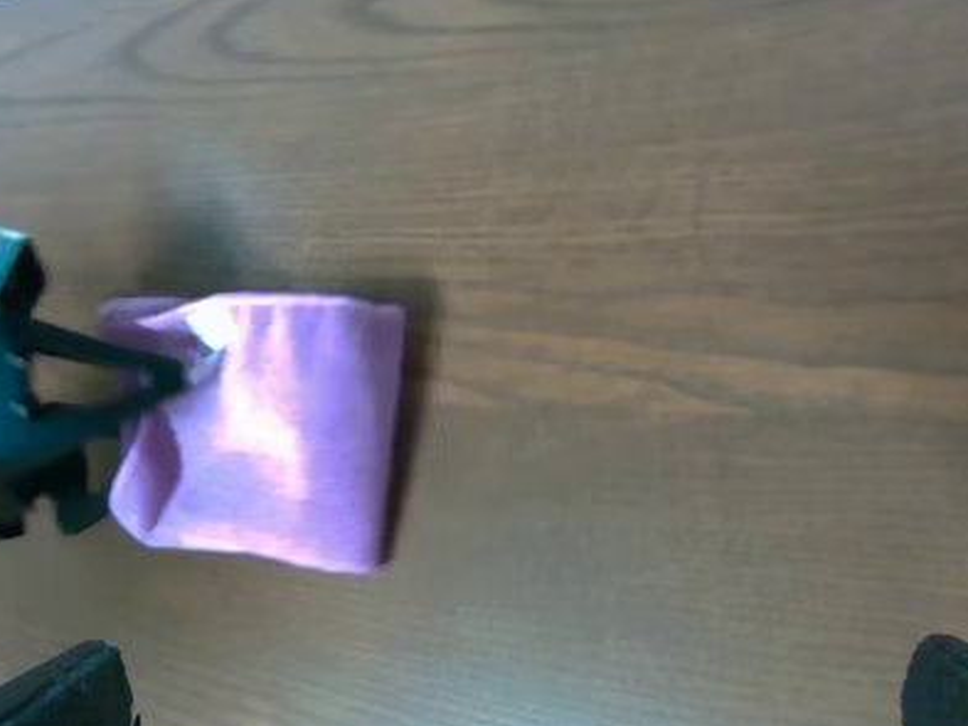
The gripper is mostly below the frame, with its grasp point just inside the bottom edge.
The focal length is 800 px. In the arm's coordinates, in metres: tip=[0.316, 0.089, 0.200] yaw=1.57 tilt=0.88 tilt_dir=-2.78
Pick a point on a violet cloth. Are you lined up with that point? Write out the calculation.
Violet cloth: at (257, 458)
Where the gripper would land, going straight down: (745, 716)
Gap right in the picture ~ -0.186 m
Gap up in the picture ~ 0.103 m
Picture right, in the arm's axes = (cos(yaw), sin(yaw)) = (cos(1.57), sin(1.57)) = (0.001, 1.000)
Picture up, in the arm's axes = (-sin(yaw), cos(yaw)) = (-1.000, 0.001)
Move = gap right * picture right + gap up * picture up = -0.186 * (0.001, 1.000) + 0.103 * (-1.000, 0.001) = (-0.103, -0.186) m
New position = tip + move = (0.316, 0.089) + (-0.103, -0.186) = (0.213, -0.097) m
Length of the move = sqrt((-0.103)**2 + (-0.186)**2) = 0.213 m
Lined up (within 0.02 m)? 0.213 >= 0.02, so no
